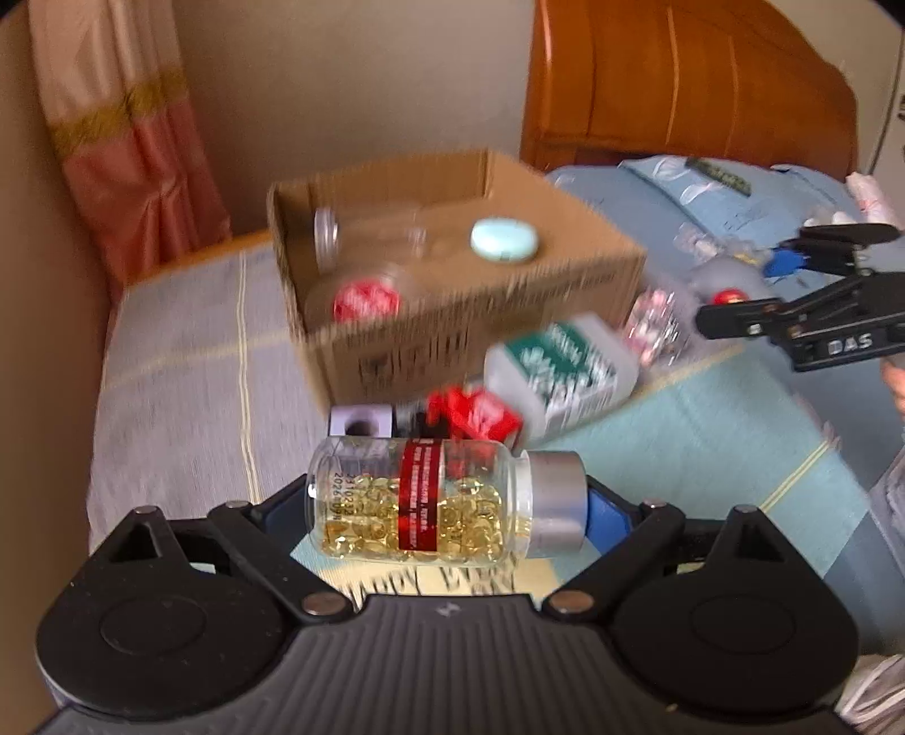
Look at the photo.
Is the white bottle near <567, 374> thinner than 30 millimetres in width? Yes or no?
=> no
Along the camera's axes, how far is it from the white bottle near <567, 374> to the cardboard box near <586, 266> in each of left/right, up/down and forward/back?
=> right: 19 millimetres, then up: 71 millimetres, then forward: 11 millimetres
